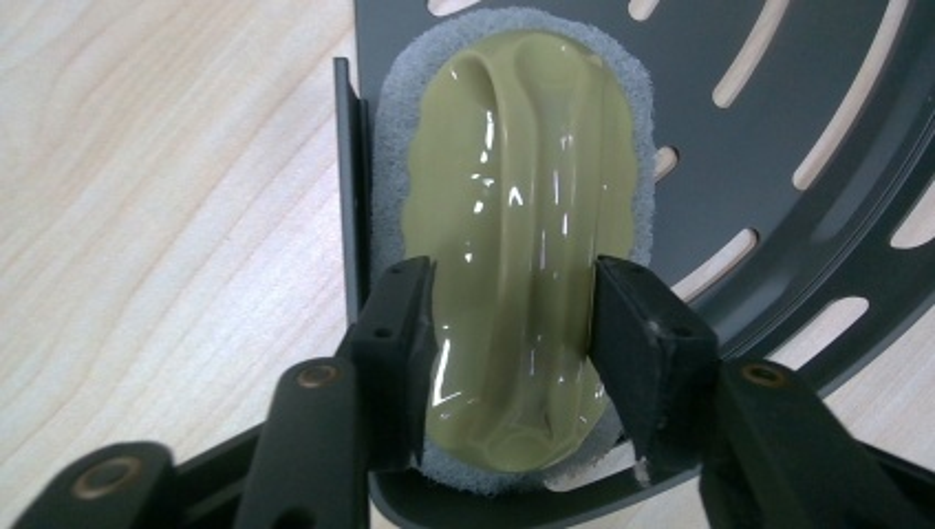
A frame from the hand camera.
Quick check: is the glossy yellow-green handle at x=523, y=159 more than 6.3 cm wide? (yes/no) no
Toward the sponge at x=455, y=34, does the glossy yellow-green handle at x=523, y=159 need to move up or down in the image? up
